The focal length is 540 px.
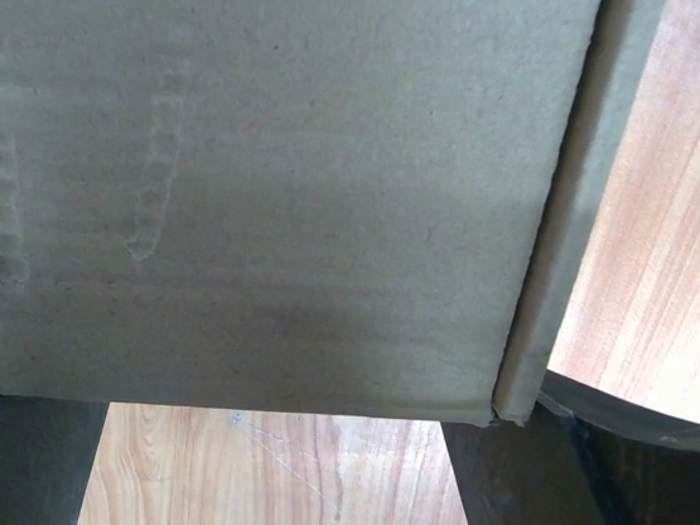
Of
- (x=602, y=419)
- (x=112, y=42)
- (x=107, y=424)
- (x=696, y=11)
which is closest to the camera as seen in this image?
(x=112, y=42)

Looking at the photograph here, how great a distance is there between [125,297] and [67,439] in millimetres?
53

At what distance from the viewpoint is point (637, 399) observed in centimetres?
17.1

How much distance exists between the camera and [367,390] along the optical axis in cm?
8.5

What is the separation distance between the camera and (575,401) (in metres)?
0.092

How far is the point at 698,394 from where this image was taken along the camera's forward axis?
0.173 metres

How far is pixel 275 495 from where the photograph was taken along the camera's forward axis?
0.576ft

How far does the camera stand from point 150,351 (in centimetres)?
8.0

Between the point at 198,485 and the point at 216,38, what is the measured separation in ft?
0.497

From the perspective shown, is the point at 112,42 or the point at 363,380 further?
the point at 363,380

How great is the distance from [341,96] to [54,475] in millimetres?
93

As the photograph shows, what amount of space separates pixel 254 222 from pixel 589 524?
2.49 inches

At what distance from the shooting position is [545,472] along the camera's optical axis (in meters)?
0.092

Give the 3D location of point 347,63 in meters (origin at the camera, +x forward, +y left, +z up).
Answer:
(0.065, 0.000, 0.023)

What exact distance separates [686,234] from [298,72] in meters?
0.127

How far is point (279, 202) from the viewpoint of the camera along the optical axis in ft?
0.234

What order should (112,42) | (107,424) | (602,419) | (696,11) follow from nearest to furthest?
(112,42) < (602,419) < (696,11) < (107,424)

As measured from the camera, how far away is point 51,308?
0.247 ft

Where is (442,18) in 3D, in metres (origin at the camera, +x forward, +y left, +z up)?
(0.063, -0.010, 0.028)

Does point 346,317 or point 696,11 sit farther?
point 696,11

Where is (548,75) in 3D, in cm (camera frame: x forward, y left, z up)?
(6.7, -2.3, 2.2)

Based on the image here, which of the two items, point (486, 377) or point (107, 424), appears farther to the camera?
point (107, 424)
